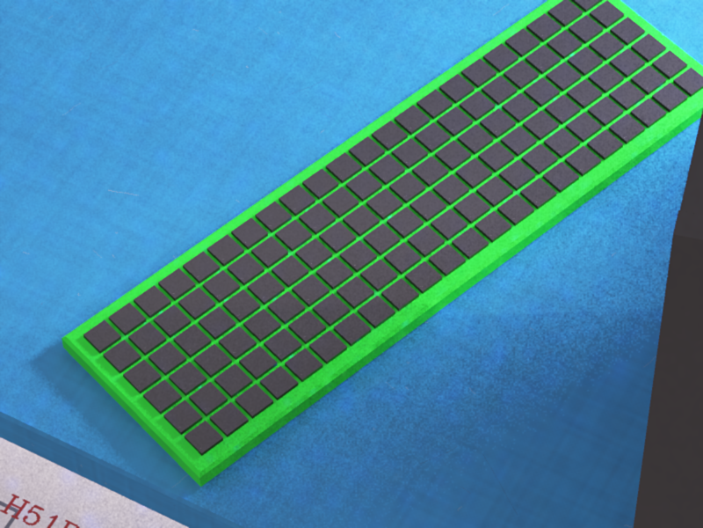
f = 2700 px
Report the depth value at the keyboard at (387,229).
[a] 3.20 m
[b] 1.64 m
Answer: [b]
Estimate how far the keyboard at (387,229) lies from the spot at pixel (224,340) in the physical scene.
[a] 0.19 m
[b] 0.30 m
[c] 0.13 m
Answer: [c]
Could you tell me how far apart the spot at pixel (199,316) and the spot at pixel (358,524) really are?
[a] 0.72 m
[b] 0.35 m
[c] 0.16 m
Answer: [c]
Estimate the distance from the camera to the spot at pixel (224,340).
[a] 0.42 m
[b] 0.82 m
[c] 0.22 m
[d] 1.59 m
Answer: [d]
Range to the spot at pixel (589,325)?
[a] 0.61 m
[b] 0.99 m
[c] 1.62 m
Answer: [c]
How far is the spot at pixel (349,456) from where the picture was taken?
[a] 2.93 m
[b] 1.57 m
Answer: [b]
